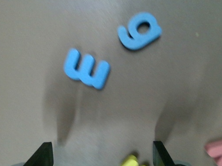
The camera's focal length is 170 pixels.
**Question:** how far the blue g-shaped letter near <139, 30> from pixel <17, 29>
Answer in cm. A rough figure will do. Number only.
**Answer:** 11

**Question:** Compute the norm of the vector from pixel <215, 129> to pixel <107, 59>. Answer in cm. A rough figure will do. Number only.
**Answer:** 12

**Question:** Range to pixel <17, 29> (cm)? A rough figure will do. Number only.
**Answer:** 15

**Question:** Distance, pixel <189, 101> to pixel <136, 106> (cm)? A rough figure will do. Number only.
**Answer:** 5

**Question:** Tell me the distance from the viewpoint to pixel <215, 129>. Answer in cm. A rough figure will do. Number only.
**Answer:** 15

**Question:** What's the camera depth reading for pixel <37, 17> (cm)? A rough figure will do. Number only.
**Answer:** 15

